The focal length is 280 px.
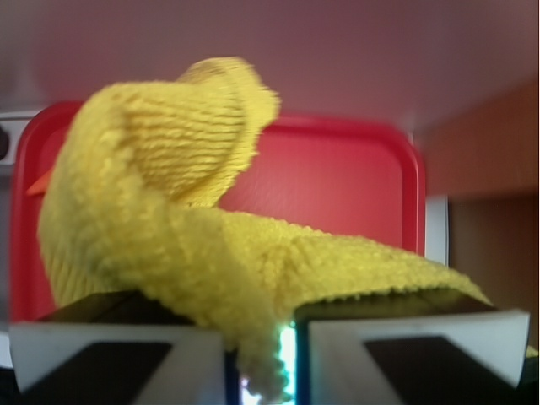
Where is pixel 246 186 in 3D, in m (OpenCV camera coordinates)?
(-0.010, -0.020, 0.276)

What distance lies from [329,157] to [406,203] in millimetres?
97

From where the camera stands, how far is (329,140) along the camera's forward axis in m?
0.288

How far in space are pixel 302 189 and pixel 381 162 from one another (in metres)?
0.092

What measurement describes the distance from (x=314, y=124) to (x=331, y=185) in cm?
6.4

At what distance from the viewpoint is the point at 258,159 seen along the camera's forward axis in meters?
0.278

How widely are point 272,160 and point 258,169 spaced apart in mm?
17

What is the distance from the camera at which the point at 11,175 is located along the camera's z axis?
0.863 feet

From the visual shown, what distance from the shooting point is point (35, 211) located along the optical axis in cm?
25.3

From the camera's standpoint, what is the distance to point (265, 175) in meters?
0.278

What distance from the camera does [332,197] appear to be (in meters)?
0.285

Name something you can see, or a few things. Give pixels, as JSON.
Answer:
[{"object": "yellow cloth", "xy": [170, 227]}]

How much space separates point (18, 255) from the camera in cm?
24.3

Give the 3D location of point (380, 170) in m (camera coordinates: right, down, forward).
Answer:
(0.132, -0.038, 0.292)

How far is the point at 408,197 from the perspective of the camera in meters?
0.291
